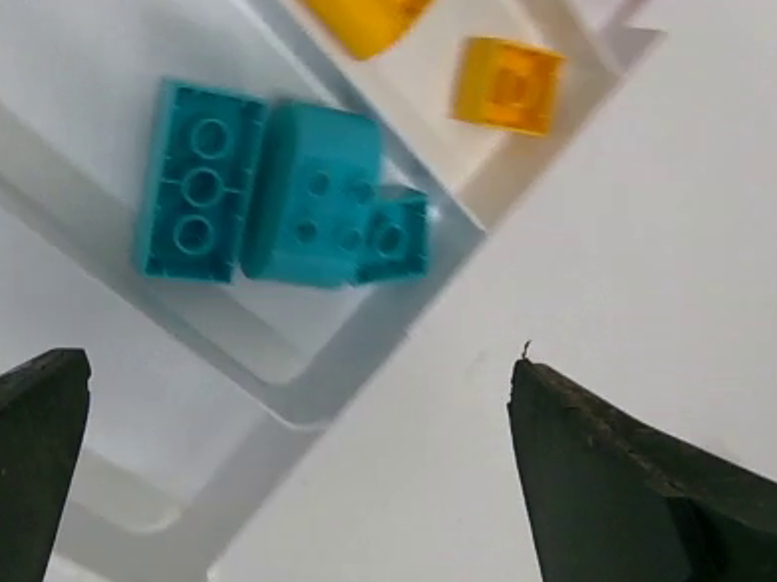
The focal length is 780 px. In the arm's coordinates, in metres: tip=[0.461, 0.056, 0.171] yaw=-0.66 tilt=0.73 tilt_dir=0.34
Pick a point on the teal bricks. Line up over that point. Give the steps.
Teal bricks: at (267, 189)
Going straight down, the gripper lands at: (148, 238)
Gap right in the picture ~ 0.039 m
Gap up in the picture ~ 0.015 m
Picture right, in the arm's axes = (cos(yaw), sin(yaw)) = (cos(-0.66), sin(-0.66)) = (0.790, -0.613)
Picture up, in the arm's axes = (-sin(yaw), cos(yaw)) = (0.613, 0.790)
Move = gap right * picture right + gap up * picture up = 0.039 * (0.790, -0.613) + 0.015 * (0.613, 0.790) = (0.040, -0.012) m
Target = tip + move = (0.461, 0.056) + (0.040, -0.012) = (0.501, 0.044) m
Length of the move = sqrt(0.040**2 + (-0.012)**2) = 0.042 m
Lined up before moving (within 0.02 m)? 0.042 >= 0.02, so no
